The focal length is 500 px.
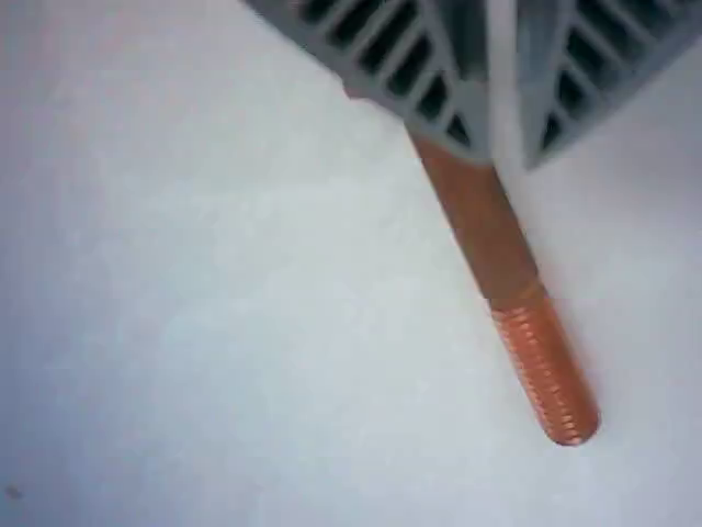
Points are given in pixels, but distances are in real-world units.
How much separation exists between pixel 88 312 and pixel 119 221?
3.2 cm

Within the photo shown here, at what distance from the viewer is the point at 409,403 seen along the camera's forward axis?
0.528 feet

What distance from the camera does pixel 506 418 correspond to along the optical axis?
16.1cm

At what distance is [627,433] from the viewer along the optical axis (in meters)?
0.161

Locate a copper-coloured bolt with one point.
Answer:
(516,286)

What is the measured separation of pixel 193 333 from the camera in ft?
0.539

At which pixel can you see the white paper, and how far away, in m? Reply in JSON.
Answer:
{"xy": [199, 331], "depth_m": 0.164}

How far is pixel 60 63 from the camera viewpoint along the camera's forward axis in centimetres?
18.8

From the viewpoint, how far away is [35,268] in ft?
0.550

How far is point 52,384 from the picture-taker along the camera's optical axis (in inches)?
6.23

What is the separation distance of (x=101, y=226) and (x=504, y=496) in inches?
6.21

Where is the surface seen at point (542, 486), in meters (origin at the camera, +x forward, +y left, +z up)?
(0.156, -0.063, -0.071)

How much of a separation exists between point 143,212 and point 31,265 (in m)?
0.040

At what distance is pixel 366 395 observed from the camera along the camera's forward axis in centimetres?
16.1

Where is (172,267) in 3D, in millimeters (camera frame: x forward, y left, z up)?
(170, 56, -3)

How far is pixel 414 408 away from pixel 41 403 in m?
0.117
